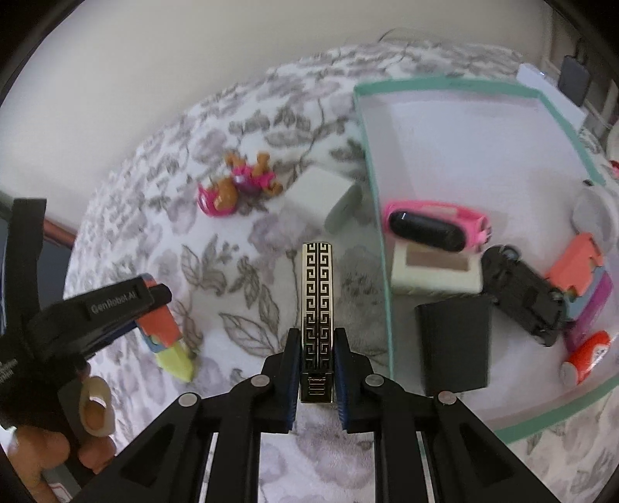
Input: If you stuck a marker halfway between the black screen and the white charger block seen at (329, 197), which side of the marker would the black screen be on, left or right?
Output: right
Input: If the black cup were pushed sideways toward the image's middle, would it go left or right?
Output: left
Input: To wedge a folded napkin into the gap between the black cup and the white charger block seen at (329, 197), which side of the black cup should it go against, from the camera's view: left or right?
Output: left
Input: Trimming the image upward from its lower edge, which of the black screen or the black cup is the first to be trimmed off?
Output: the black cup
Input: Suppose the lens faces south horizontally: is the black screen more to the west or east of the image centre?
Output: west
